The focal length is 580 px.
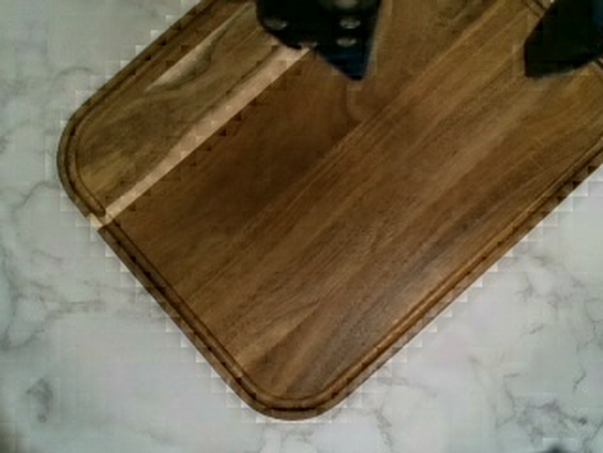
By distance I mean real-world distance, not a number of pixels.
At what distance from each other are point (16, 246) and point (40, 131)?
96mm

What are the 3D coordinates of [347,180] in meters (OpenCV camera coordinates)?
(0.037, -0.037, 0.460)

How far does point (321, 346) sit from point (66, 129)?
0.894ft

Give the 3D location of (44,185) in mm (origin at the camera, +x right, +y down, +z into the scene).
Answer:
(-210, -33, 489)

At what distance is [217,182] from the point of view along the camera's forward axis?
46.9 centimetres

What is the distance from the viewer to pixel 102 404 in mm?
467

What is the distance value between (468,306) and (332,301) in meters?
0.107

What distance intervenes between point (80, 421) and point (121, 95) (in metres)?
0.262

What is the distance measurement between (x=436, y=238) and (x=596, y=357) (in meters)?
0.153

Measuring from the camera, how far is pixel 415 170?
456mm

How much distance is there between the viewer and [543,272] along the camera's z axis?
450 millimetres

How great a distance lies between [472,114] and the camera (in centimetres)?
45.8

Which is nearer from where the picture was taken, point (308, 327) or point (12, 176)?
point (308, 327)

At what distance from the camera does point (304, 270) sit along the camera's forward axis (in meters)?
0.455

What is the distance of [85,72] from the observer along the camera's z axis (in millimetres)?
495

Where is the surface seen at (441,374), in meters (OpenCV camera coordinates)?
(0.109, 0.115, 0.449)

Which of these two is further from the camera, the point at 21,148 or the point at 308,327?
the point at 21,148

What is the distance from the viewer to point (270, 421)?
0.455m

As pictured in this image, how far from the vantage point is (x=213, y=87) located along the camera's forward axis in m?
0.480

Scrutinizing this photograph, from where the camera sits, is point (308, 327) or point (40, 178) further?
point (40, 178)

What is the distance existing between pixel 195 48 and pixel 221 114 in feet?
0.201
